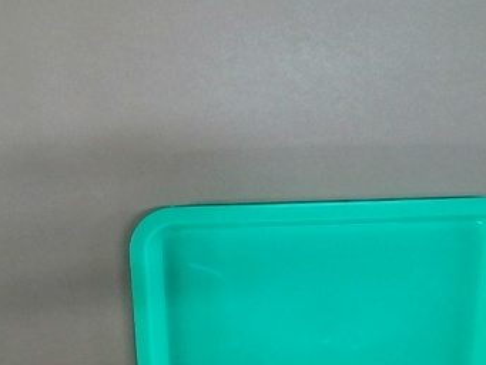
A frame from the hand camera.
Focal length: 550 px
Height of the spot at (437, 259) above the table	0 millimetres
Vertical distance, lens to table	460 millimetres
